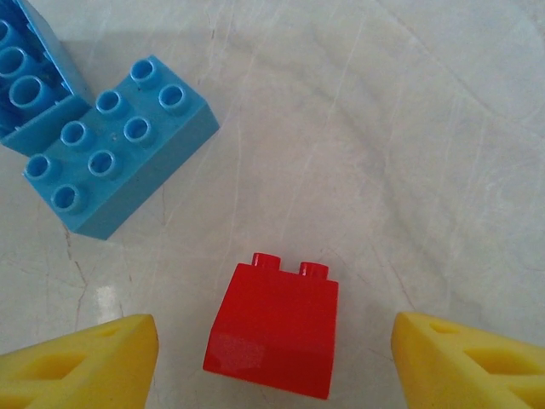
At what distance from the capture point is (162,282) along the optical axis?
12.1cm

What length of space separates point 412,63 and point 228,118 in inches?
3.02

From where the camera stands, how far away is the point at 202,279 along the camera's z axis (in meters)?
0.120

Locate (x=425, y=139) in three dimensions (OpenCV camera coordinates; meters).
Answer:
(0.059, -0.025, 0.125)

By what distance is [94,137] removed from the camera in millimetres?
115

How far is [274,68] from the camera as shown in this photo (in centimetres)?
13.9

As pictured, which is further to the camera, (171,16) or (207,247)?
(171,16)

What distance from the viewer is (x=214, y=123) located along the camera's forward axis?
0.129 meters

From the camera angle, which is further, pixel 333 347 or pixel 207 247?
pixel 207 247

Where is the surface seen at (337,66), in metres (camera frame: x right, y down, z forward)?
(0.028, -0.057, 0.136)

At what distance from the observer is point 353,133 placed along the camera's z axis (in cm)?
12.8

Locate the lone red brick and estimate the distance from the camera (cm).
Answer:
(272,332), 8.6 cm

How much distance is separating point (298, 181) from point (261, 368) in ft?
0.220

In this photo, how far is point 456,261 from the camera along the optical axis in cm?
11.3

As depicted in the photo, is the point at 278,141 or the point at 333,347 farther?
the point at 278,141

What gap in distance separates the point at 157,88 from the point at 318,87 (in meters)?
0.062

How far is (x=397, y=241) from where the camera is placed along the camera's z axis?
0.382ft

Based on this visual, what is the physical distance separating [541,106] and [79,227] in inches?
6.70
